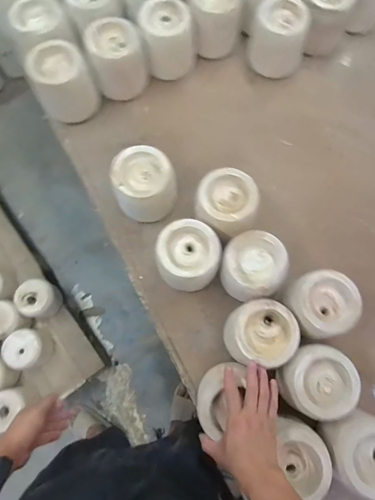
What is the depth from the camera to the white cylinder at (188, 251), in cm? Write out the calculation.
Edges: (189, 218), (189, 292)
Real span across the view ≈ 15.7 cm
Span in pixels = 292 - 218 = 74 px
Focal length ≈ 320 px
Distance from the camera = focal length × real span / span in pixels = 320 × 15.7 / 74 = 67.9 cm
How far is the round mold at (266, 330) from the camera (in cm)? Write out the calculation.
Edges: (223, 333), (300, 333)
Real span across the view ≈ 15.8 cm
Span in pixels = 300 - 223 = 77 px
Distance from the camera = focal length × real span / span in pixels = 320 × 15.8 / 77 = 65.7 cm
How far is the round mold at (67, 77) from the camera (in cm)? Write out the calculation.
Edges: (45, 41), (79, 123)
Real span across the view ≈ 20.9 cm
Span in pixels = √((79 - 45)² + (123 - 41)²) = 89 px
Distance from the camera = focal length × real span / span in pixels = 320 × 20.9 / 89 = 75.1 cm
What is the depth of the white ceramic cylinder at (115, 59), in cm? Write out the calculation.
Edges: (104, 18), (131, 99)
Real span across the view ≈ 21.0 cm
Span in pixels = √((131 - 104)² + (99 - 18)²) = 85 px
Distance from the camera = focal length × real span / span in pixels = 320 × 21.0 / 85 = 79.1 cm
